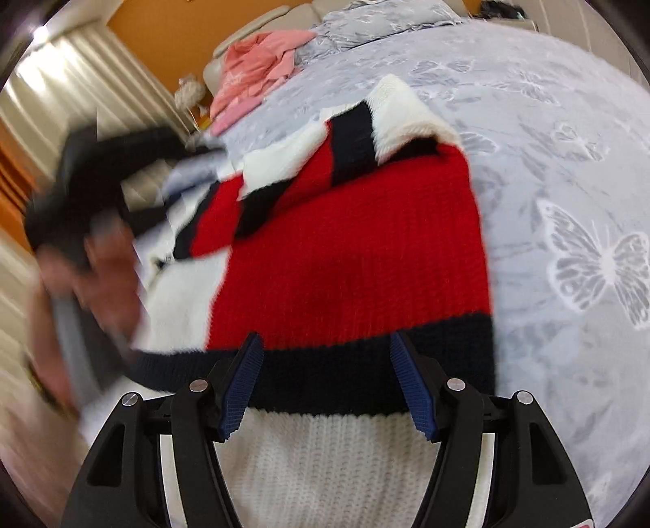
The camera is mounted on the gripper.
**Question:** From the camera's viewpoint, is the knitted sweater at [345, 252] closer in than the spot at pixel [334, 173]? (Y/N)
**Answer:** Y

